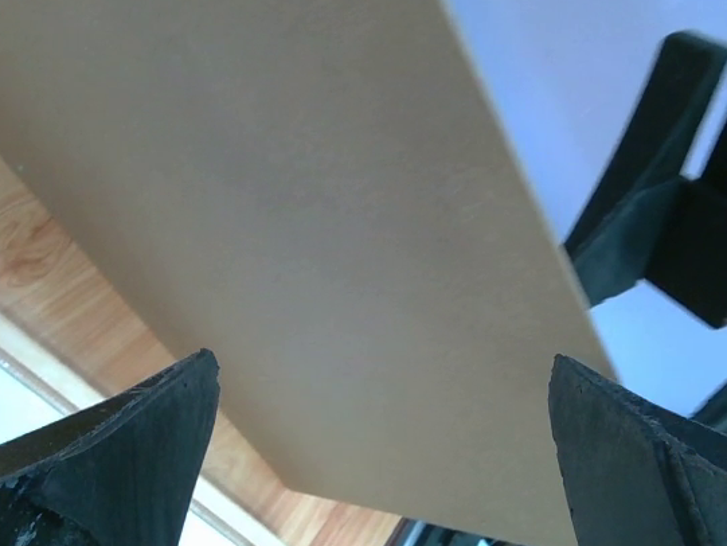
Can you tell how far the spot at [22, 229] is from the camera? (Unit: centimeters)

Approximately 35.0 centimeters.

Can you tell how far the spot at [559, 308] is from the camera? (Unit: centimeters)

Approximately 17.5 centimeters.

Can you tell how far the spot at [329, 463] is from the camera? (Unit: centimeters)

Approximately 37.0 centimeters.

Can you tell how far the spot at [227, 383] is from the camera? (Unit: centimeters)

Approximately 37.8 centimeters.

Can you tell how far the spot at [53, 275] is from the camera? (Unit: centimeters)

Approximately 35.9 centimeters.

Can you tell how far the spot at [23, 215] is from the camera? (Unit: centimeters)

Approximately 35.1 centimeters.

